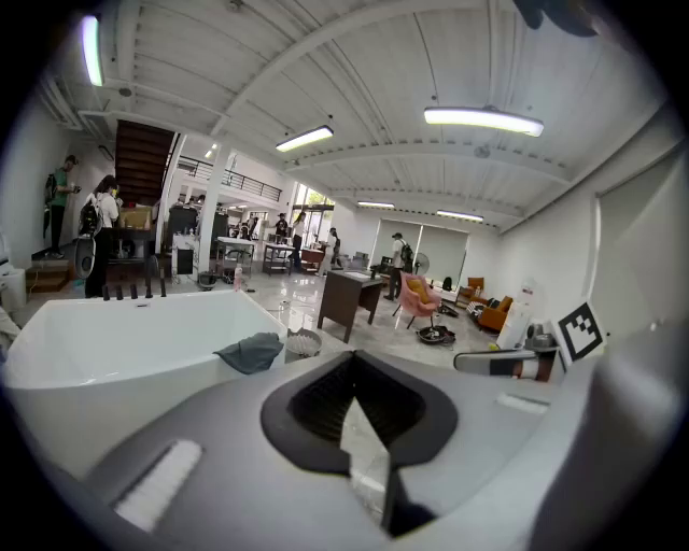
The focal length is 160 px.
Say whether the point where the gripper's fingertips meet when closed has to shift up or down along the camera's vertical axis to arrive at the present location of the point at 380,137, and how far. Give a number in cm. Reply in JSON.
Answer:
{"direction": "up", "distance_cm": 217.2}

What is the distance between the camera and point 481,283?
452.3cm

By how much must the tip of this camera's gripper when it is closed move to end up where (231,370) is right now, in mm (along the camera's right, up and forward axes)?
(-472, -334, 407)

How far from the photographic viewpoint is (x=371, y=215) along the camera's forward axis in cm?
559.6

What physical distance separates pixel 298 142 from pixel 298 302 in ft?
8.409

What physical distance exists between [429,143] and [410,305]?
8.327 feet

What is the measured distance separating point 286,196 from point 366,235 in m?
3.339

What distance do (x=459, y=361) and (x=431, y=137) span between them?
2.772m

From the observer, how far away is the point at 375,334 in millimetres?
2125

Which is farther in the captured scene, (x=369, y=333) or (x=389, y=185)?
(x=389, y=185)

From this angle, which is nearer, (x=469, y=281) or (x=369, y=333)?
(x=369, y=333)

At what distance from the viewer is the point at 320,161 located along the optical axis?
2847mm

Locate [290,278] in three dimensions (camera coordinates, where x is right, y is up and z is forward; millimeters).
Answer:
(-1445, -86, 3962)

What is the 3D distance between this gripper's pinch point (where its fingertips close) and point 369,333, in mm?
2171

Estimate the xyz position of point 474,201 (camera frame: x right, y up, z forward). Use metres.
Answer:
(2.996, 1.733, 3.090)

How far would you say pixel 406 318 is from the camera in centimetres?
297.4

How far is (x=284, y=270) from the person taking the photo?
4.408m

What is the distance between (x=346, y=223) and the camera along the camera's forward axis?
6.100m

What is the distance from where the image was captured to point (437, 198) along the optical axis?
3530 millimetres

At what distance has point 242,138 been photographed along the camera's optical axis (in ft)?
7.559

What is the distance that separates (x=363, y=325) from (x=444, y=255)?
455.4 centimetres

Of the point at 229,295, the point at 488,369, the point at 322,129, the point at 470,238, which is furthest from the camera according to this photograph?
the point at 470,238

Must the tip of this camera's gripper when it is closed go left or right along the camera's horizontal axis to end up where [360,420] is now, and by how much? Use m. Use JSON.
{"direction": "right", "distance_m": 0.079}

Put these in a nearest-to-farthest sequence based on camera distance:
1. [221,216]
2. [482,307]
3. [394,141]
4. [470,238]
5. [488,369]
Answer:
[488,369]
[394,141]
[221,216]
[482,307]
[470,238]

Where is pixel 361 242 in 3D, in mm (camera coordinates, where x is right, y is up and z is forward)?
(494, 1169, 5823)

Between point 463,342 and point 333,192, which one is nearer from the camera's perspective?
point 463,342

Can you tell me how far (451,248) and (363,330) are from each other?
190.89 inches
